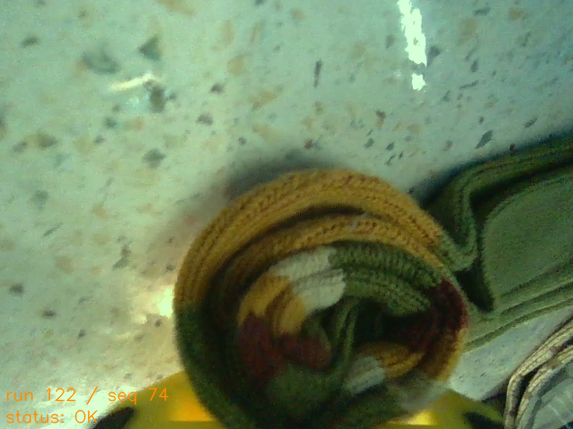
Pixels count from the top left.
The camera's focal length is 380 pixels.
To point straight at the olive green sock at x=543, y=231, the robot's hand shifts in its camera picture up.
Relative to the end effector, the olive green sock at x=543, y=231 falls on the right.
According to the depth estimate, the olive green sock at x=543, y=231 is 95 mm from the camera.
